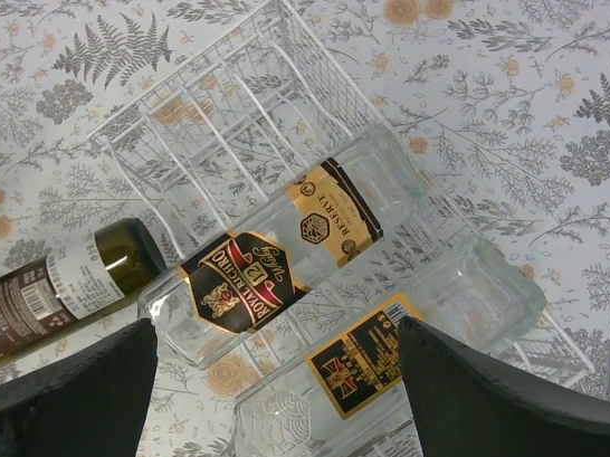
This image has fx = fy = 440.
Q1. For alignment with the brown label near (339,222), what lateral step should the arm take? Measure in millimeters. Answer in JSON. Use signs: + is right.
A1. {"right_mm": 39}

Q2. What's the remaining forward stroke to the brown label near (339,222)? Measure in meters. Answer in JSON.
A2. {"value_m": 0.119}

